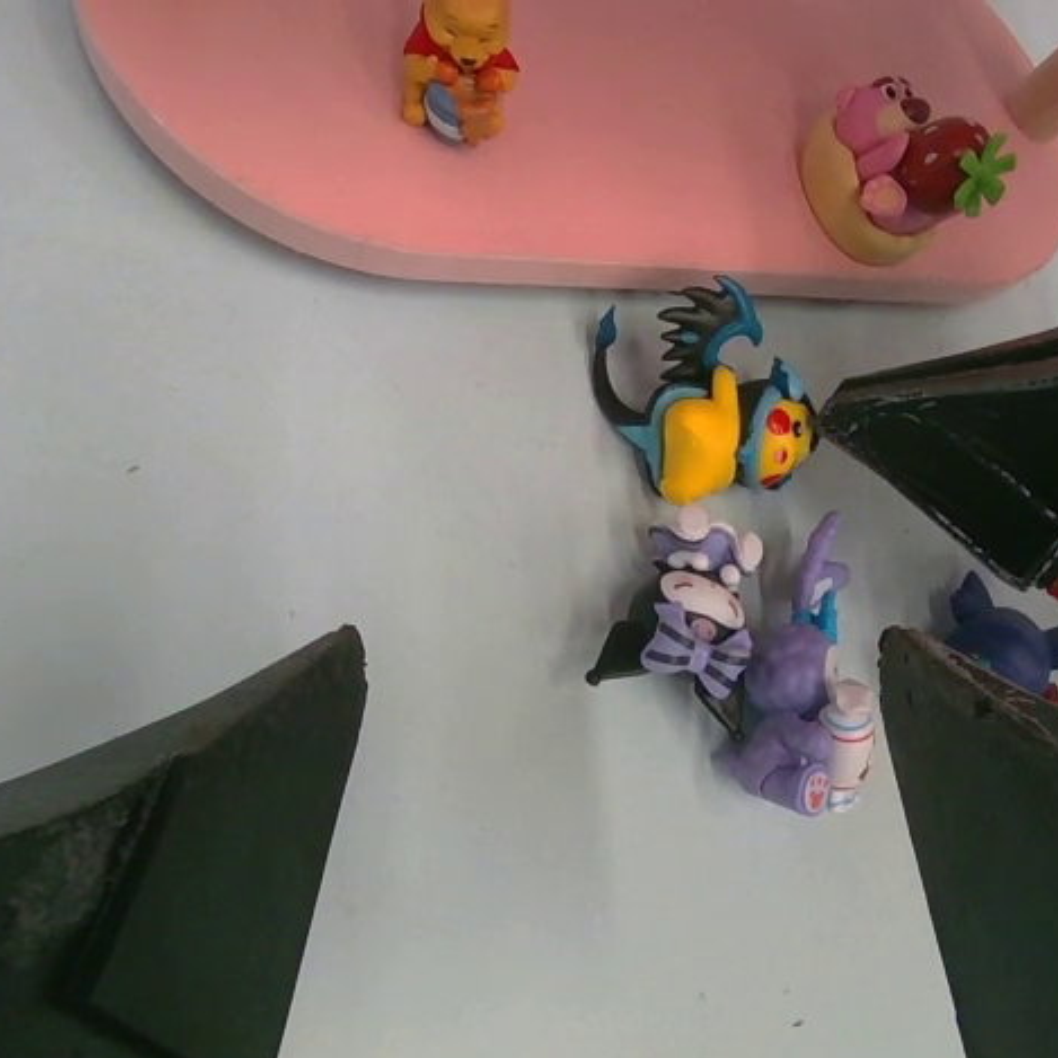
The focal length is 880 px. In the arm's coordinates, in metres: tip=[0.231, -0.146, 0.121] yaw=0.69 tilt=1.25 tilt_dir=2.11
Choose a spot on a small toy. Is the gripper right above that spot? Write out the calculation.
Small toy: at (463, 68)
Spot straight below the gripper: (456, 731)
Offset right in the image ≈ -0.023 m
Offset up in the image ≈ 0.173 m
Image right, in the arm's axes = (cos(yaw), sin(yaw)) = (cos(0.69), sin(0.69)) = (0.771, 0.637)
Image up, in the arm's axes = (-sin(yaw), cos(yaw)) = (-0.637, 0.771)
Move = offset right × image right + offset up × image up = -0.023 × (0.771, 0.637) + 0.173 × (-0.637, 0.771) = (-0.128, 0.119) m
Goal = tip + move = (0.231, -0.146) + (-0.128, 0.119) = (0.103, -0.027) m
Distance to move = √((-0.128)² + 0.119²) = 0.175 m
Lined up (within 0.02 m)? 0.175 ≥ 0.02, so no
